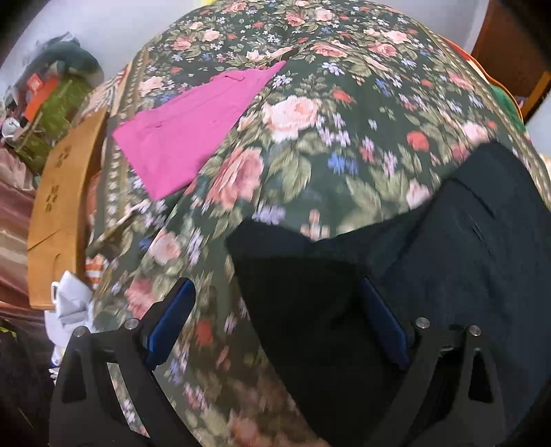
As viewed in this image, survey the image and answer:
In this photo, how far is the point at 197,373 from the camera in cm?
12.4

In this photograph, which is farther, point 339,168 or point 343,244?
point 339,168

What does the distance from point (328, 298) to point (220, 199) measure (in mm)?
118

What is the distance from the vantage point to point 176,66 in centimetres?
29.6

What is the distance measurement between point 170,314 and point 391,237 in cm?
12.6

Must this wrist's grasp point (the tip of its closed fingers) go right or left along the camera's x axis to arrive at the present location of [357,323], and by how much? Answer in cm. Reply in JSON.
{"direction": "right", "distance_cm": 3.9}

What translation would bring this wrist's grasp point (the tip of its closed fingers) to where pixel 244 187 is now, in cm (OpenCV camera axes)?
(-2.6, -6.2, 3.6)

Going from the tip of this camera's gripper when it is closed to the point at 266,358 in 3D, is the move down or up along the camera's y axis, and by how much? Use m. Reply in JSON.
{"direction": "down", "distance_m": 0.044}

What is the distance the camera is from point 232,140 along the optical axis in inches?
8.22

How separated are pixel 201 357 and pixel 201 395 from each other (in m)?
0.037

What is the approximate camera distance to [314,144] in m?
0.161

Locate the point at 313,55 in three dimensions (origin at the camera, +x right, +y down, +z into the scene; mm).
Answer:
(45, -202, 196)

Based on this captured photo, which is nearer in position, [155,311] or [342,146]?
[155,311]

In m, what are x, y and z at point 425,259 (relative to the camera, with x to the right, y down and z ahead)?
(0.089, 0.023, 0.102)

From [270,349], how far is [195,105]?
32.3 centimetres

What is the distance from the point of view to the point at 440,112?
0.181m

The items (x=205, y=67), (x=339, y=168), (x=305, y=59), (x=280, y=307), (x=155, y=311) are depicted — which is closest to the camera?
(x=155, y=311)

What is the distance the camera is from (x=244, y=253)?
0.141 meters

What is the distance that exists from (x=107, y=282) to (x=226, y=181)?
20.3 centimetres

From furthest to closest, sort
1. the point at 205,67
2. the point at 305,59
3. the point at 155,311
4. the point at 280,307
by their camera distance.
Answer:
the point at 205,67
the point at 305,59
the point at 280,307
the point at 155,311

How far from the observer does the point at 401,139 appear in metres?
0.168

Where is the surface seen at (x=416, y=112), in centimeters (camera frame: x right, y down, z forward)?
(16.0, -12.6, 17.9)

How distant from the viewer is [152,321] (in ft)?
0.223

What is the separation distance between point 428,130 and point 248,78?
27.4 centimetres

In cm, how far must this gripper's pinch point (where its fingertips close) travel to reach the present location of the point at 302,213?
4.4

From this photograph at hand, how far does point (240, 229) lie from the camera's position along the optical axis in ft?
0.499

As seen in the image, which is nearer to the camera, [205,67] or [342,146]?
[342,146]
